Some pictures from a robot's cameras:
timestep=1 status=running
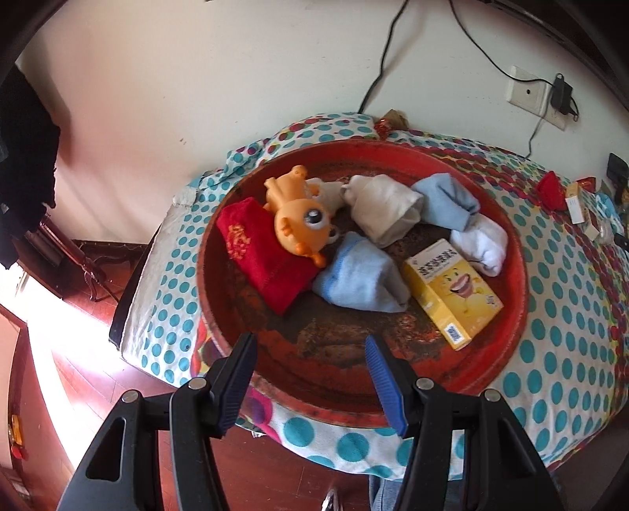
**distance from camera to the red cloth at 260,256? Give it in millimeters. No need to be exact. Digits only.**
188

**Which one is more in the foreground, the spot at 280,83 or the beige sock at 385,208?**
beige sock at 385,208

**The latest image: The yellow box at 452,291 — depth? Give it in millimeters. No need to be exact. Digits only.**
168

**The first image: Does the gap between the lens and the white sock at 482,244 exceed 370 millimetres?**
no

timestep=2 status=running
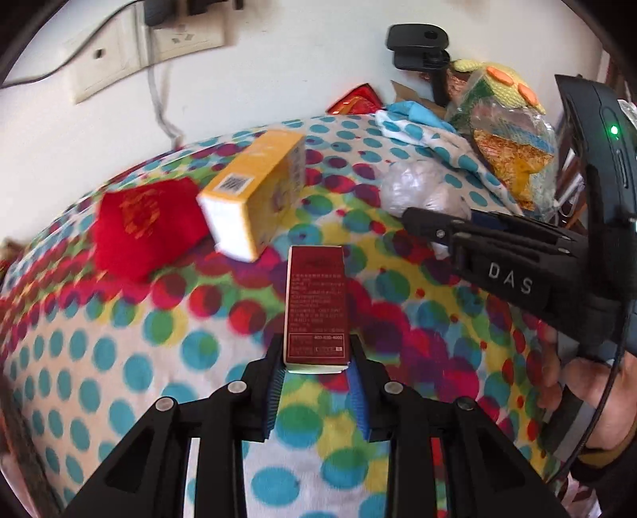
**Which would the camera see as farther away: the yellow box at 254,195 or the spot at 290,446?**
yellow box at 254,195

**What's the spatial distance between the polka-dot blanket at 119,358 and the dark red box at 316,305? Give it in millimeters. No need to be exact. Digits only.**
131

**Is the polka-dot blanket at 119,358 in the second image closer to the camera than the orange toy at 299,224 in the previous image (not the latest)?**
yes

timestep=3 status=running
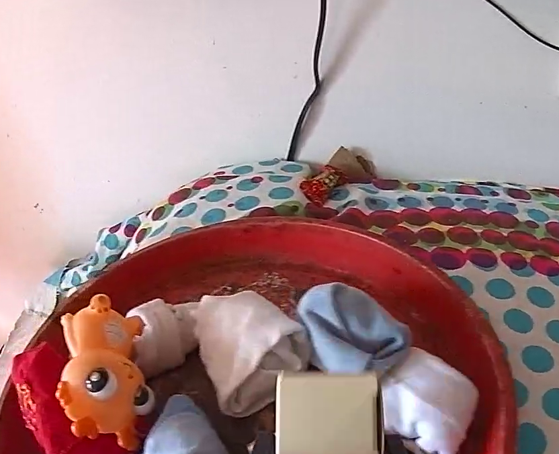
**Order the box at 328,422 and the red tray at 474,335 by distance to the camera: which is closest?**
box

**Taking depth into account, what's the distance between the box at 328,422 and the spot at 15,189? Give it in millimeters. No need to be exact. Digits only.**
706

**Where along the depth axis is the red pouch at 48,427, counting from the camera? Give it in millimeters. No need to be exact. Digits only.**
187

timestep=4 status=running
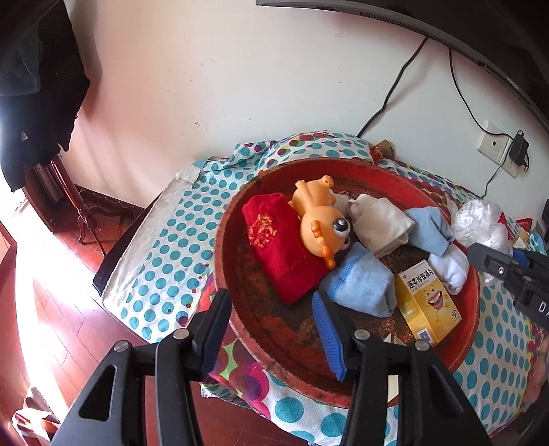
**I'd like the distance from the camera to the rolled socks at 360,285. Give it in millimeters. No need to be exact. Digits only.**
164

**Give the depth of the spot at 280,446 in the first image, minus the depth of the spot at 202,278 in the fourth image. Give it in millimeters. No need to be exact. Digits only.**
236

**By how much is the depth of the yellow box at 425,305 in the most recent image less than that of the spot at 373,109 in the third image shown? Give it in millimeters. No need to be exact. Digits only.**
272

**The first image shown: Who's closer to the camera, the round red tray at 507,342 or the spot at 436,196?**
round red tray at 507,342

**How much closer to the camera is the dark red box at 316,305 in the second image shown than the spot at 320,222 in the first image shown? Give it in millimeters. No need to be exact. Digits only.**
65

